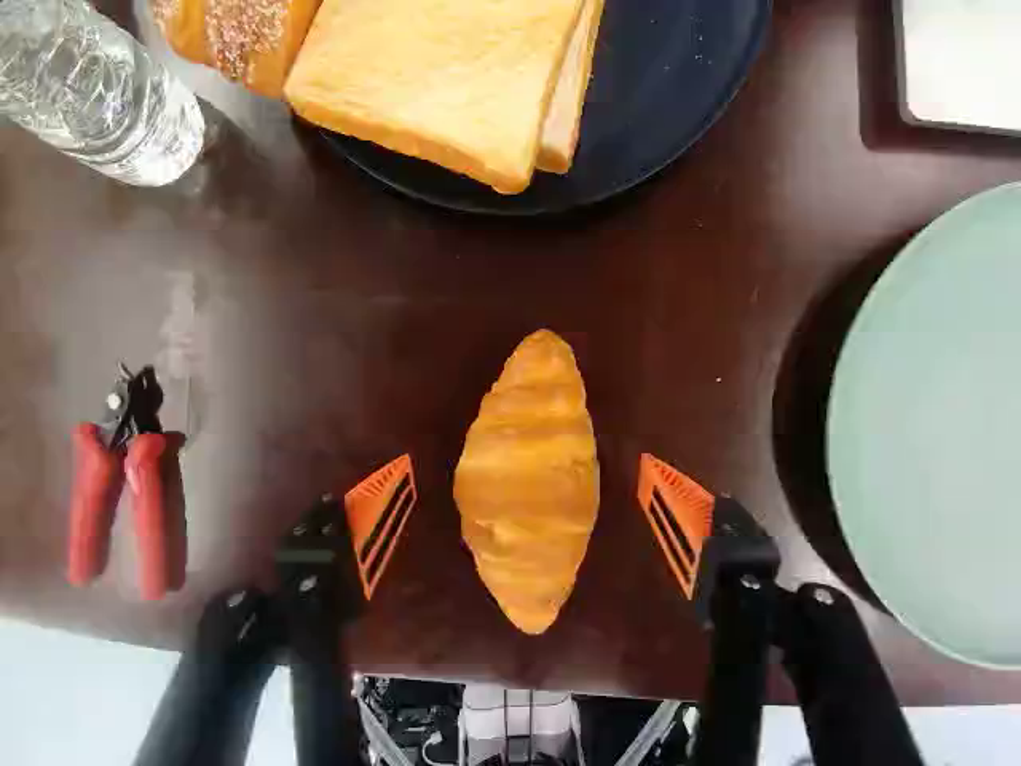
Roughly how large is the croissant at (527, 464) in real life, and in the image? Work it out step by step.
True span ≈ 13.6 cm
Edges: (527, 339), (527, 632)
Span in the image = 632 − 339 = 293 px
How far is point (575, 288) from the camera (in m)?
0.195
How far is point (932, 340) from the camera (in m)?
0.185
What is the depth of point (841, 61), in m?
0.188
